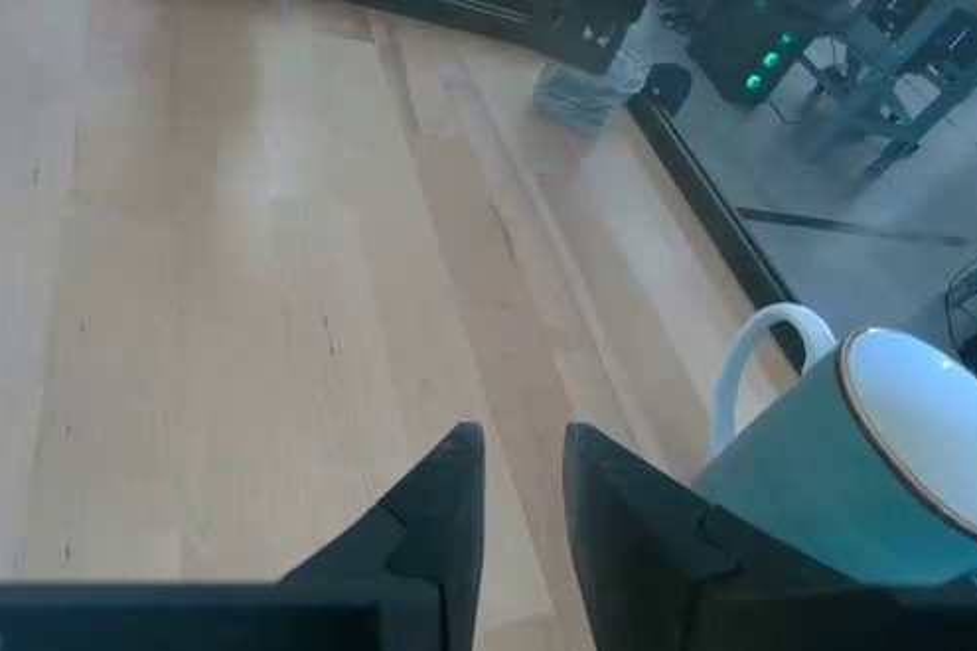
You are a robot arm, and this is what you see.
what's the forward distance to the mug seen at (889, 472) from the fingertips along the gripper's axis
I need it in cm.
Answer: 9.3 centimeters
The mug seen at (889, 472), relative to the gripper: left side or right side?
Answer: right
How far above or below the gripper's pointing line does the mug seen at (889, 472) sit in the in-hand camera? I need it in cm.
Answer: 5.8 centimeters down
